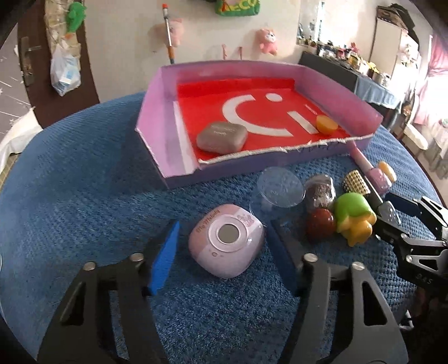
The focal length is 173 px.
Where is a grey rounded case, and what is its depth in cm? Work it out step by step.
Position in the image: (221, 136)
Opposite edges: (199, 133), (244, 142)
Span in the image = √((244 - 199)² + (142 - 133)²) = 46 px
Real span ≈ 5.0 cm
Distance from the camera = focal length · real span / span in the image = 173 · 5.0 / 46 = 18.8 cm
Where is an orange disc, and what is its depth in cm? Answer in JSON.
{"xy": [326, 124], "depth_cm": 21.8}
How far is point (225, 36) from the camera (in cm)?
98.8
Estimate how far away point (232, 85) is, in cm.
29.3
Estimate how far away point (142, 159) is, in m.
0.184
